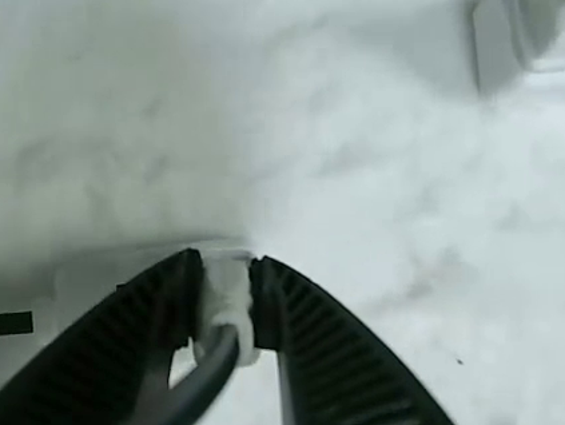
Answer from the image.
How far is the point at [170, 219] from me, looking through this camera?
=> 165 mm
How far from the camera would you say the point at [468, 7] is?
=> 176 mm
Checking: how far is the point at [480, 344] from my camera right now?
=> 171 mm
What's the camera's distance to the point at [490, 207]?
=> 173 mm
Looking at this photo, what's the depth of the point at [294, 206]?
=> 168 mm
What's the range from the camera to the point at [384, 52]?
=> 173 mm
